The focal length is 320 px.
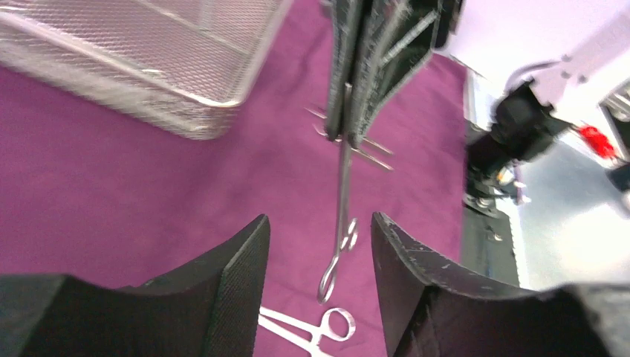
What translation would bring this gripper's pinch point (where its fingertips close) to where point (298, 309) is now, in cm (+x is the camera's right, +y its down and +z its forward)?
(-2.0, 9.9, 14.1)

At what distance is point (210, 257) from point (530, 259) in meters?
0.511

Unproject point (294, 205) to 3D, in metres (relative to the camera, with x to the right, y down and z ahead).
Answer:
(-0.028, 0.029, 0.344)

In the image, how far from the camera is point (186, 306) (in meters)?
0.062

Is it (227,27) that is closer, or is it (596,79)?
(596,79)

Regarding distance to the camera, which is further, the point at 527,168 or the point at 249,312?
the point at 527,168

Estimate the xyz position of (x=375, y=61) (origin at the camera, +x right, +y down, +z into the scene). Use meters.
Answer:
(0.023, -0.049, 0.135)

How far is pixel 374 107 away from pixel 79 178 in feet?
0.838

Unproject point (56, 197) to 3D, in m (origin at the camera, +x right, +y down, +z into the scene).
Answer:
(-0.210, 0.015, 0.252)

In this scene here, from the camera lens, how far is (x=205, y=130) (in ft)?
1.046

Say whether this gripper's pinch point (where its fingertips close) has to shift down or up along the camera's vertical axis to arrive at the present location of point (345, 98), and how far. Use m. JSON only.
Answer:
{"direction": "up", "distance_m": 0.054}

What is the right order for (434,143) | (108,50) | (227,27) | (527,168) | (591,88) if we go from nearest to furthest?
(108,50) → (591,88) → (227,27) → (434,143) → (527,168)

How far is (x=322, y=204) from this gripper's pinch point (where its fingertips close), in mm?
211

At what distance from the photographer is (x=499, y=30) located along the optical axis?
2.164 ft

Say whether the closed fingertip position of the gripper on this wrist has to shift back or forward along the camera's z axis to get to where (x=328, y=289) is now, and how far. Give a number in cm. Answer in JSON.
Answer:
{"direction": "forward", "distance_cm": 16.1}

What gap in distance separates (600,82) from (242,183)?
412 millimetres

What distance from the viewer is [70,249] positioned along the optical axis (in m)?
0.239

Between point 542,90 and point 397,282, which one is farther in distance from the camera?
point 542,90

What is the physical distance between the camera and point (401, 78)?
16.5cm

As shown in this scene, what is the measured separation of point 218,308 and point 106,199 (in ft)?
0.796

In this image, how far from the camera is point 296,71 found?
1.494 ft

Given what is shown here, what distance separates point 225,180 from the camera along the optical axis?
1.060 feet

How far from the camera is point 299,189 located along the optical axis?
35.7 cm

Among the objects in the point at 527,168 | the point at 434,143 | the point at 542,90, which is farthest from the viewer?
the point at 527,168

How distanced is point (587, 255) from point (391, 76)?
0.585m

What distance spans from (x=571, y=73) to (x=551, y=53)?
0.380 m

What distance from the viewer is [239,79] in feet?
1.312
